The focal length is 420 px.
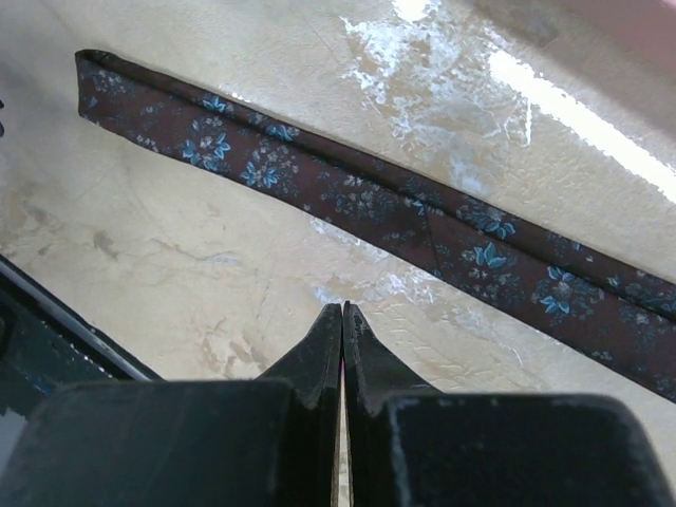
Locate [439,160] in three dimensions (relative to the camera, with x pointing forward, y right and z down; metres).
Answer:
(0.202, 0.046, -0.049)

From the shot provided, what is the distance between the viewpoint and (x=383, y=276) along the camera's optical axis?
231mm

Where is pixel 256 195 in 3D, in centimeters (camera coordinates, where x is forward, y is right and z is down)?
(23.7, -5.2, -3.7)

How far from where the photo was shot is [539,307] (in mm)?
201

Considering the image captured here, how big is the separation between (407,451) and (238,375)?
275mm

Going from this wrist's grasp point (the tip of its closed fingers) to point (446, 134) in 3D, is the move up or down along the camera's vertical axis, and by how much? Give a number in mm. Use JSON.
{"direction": "up", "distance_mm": 78}

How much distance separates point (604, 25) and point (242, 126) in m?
0.167

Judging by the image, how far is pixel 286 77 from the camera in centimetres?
21.1

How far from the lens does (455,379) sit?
0.783 ft

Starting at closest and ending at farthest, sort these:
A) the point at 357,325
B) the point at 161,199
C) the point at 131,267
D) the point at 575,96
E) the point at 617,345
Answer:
the point at 357,325
the point at 575,96
the point at 617,345
the point at 161,199
the point at 131,267

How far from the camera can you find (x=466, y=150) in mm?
197

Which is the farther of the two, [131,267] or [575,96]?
[131,267]

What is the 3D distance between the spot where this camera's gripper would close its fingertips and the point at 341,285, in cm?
9.1

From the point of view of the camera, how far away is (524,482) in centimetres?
2.9

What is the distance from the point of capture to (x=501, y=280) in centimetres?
20.1

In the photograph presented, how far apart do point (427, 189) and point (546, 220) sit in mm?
58

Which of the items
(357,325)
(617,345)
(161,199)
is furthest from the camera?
(161,199)

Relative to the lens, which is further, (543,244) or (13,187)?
(13,187)

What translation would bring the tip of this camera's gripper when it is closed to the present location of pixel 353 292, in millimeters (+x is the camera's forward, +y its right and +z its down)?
(90, 5, 0)

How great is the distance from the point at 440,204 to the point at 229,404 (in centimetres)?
18.5

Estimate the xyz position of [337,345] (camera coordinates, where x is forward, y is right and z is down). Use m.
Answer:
(0.102, -0.002, 0.021)

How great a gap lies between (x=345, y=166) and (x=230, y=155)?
0.197ft

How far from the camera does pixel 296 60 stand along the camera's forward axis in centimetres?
20.7

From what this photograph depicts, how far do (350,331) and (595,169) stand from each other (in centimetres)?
14.4

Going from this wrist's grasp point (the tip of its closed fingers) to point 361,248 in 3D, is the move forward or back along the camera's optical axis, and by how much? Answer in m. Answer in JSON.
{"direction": "forward", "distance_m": 0.080}

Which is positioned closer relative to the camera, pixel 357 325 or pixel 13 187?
pixel 357 325

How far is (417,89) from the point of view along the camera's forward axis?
0.195 metres
